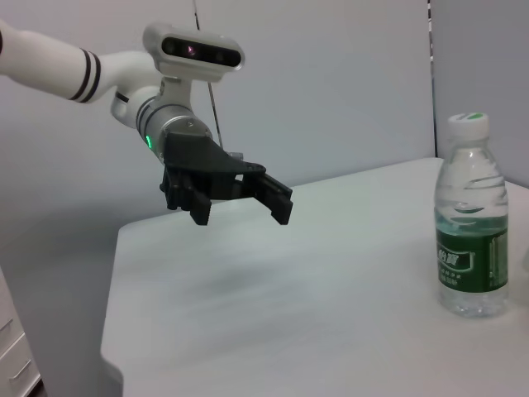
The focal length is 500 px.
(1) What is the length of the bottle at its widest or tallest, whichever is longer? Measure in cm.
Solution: 18.0 cm.
